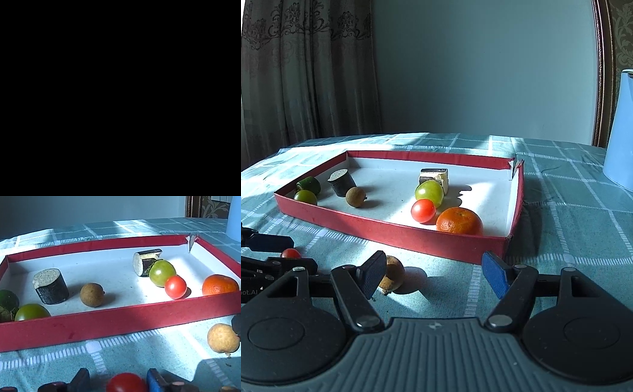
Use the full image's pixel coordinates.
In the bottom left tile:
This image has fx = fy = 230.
Q: At what distance from the camera does the red tomato at (127, 390) appear in m? Answer in JSON.
A: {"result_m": 0.130}
Q: At what distance from the camera does the red tray at (95, 327) appear in m? Answer in JSON.
A: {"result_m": 0.194}
Q: At what distance from the camera does the spot at pixel (29, 229) appear in m? Answer in JSON.
A: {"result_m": 1.083}
